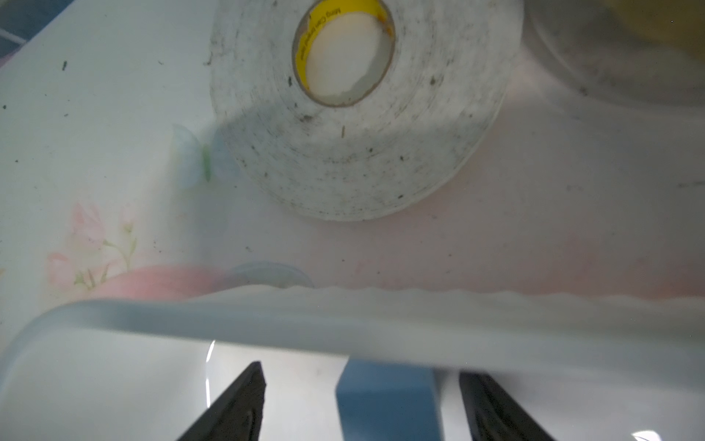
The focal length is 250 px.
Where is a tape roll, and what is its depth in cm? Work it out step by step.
Position in the image: (355, 107)
Edges: (214, 110), (499, 110)
Span in the image = 499 − 214 = 285 px
Physical span ≈ 12.2 cm
Depth = focal length × physical span ÷ span in the image = 250 × 12.2 ÷ 285 = 10.7 cm
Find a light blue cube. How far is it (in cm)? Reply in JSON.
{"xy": [387, 400], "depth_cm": 7.3}
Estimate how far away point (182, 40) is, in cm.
13.1
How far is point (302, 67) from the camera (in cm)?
10.7
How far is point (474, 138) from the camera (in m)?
0.090
